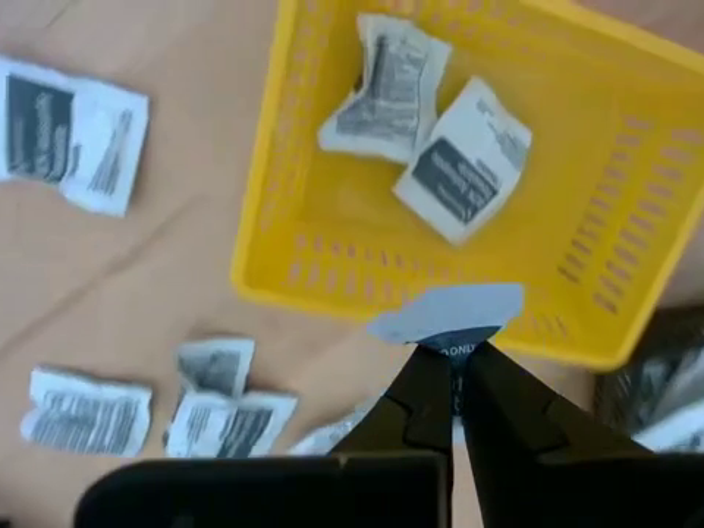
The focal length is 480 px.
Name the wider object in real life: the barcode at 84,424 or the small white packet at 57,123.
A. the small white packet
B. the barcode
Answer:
A
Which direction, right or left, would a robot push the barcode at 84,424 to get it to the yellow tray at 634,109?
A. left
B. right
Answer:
B
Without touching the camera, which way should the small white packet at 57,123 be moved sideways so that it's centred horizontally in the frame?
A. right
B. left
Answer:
A
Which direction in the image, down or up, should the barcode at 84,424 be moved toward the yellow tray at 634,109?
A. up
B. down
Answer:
A
